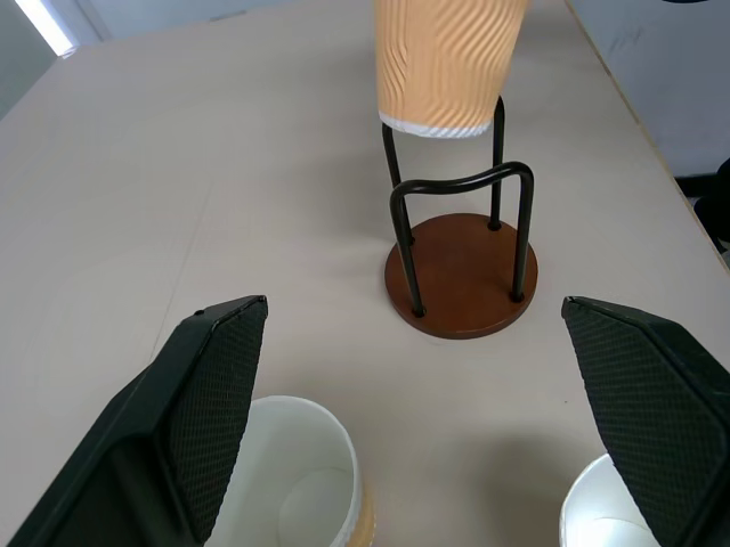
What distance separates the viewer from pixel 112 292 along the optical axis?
0.38m

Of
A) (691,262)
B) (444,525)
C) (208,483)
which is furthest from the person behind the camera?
(691,262)

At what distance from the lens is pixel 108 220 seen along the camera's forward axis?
44.1 centimetres

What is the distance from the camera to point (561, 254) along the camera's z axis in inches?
12.36

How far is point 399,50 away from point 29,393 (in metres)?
0.36

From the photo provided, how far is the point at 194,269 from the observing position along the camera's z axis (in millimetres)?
376

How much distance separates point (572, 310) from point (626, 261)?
237 millimetres

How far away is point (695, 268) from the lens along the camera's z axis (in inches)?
11.37

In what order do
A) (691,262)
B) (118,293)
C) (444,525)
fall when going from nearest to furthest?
(444,525) → (691,262) → (118,293)

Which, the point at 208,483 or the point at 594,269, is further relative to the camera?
the point at 594,269

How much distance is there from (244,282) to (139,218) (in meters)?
0.16

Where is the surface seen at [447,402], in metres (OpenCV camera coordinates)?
(0.049, 0.077, 0.270)

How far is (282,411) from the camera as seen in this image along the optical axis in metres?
0.20

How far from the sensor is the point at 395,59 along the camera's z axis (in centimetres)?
19.7

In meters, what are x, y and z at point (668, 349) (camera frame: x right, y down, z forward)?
(0.048, 0.012, 0.071)

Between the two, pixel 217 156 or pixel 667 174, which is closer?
pixel 667 174

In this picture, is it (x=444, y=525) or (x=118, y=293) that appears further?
(x=118, y=293)

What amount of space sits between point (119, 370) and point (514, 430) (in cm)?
28.2

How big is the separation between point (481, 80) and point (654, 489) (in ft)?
0.57

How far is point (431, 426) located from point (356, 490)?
0.336 ft

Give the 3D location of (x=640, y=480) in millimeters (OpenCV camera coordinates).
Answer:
(47, 35, 76)

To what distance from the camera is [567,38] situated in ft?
1.55

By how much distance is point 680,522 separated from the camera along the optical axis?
67mm
